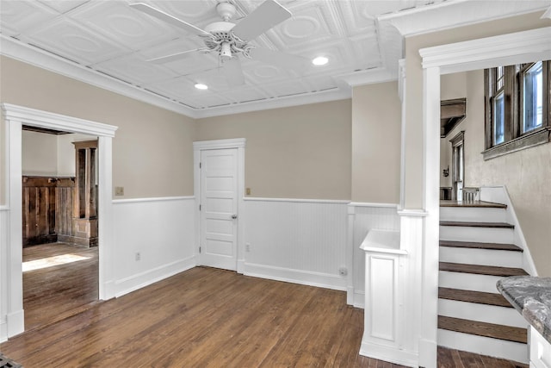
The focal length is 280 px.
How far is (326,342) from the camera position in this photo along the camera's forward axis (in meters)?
2.52

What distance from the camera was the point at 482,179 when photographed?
165 inches

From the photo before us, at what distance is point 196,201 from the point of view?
487 centimetres

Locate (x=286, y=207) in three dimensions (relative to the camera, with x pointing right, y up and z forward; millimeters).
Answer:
(163, -353, 4176)

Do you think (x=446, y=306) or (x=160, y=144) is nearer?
(x=446, y=306)

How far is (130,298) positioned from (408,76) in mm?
3915

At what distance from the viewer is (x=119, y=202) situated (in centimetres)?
358

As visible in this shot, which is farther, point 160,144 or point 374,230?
point 160,144

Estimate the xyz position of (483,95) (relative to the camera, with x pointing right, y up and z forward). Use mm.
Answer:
(3337, 1423, 4418)

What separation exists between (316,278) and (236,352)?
5.91ft

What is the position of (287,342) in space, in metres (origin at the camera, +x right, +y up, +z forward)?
(0.11, -1.45, 2.52)

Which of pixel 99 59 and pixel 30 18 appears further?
pixel 99 59

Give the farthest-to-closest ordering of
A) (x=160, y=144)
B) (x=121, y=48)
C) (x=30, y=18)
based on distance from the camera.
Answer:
(x=160, y=144), (x=121, y=48), (x=30, y=18)

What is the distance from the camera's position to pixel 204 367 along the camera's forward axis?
2.17 m

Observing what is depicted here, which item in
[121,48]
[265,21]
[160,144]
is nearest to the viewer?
[265,21]

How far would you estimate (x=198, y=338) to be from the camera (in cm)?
259

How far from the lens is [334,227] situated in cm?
384

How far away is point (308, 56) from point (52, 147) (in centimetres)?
684

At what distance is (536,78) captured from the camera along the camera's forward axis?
2861mm

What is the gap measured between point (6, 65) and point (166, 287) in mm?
3007

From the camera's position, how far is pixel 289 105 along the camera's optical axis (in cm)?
415

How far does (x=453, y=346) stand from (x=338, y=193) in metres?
2.05

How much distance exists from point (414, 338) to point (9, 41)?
14.2 ft
